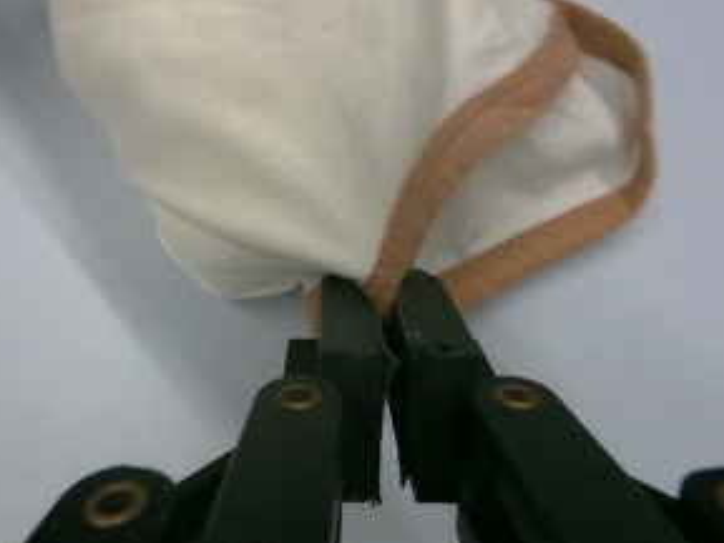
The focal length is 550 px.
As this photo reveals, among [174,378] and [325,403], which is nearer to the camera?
[325,403]

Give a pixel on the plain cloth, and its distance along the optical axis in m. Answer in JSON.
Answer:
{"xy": [302, 116], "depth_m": 0.091}

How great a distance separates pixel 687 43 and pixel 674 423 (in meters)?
0.125

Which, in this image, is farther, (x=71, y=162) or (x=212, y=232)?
(x=71, y=162)

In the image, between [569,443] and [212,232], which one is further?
[212,232]

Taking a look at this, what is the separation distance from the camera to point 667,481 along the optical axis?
0.134 meters

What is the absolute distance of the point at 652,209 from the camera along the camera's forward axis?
161 mm

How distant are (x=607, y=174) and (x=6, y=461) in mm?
170

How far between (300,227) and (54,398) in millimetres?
80

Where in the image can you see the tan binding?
(466,167)

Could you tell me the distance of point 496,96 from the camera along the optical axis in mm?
112

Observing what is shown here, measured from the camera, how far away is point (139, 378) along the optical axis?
12.9cm

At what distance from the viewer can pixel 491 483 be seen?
6.5cm

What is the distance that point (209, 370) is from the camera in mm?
132

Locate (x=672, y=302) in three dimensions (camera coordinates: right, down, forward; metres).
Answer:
(0.083, 0.009, 0.152)

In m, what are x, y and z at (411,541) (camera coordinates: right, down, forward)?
(0.011, 0.061, 0.123)

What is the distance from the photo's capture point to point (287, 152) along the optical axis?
0.090m

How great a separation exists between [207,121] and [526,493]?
0.072 meters

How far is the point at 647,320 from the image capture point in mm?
149
